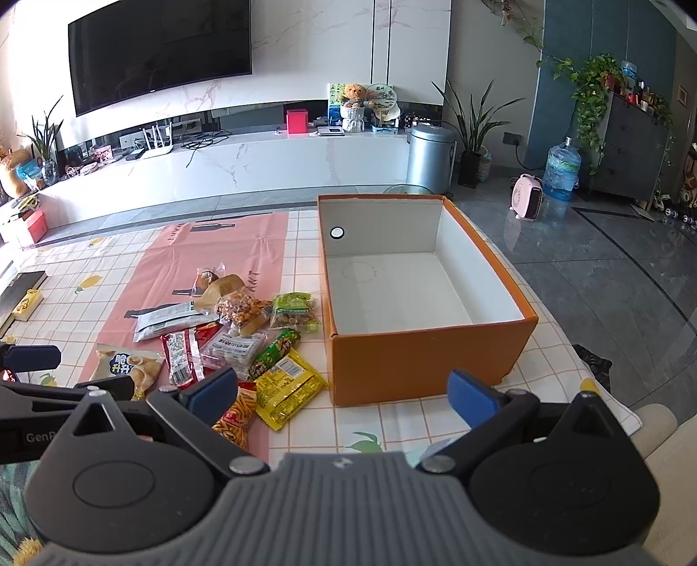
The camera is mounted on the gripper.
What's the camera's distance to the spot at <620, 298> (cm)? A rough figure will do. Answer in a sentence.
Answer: The spot at <620, 298> has a depth from the camera of 113 cm.
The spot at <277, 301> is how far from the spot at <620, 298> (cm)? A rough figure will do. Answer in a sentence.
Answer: The segment joining the spot at <620, 298> and the spot at <277, 301> has a length of 155 cm.
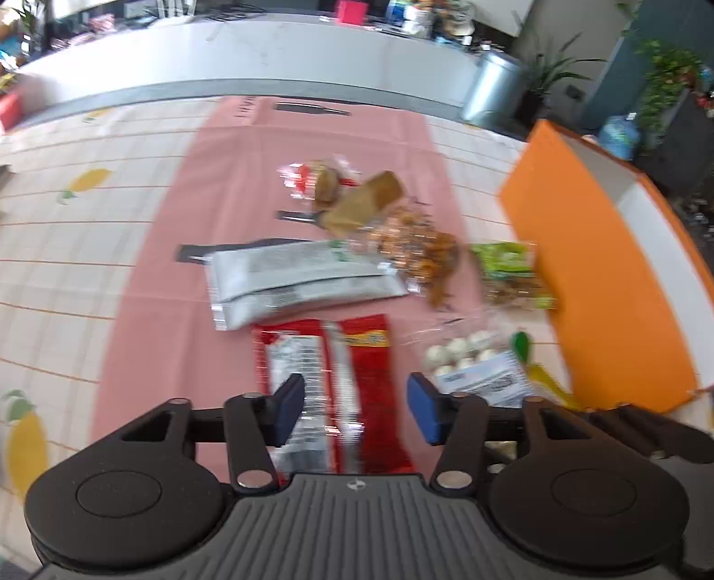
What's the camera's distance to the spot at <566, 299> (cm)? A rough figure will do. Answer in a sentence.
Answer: The spot at <566, 299> has a depth from the camera of 26 cm.
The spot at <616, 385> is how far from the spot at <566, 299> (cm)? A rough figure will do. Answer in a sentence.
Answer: The segment joining the spot at <566, 299> and the spot at <616, 385> has a length of 9 cm.
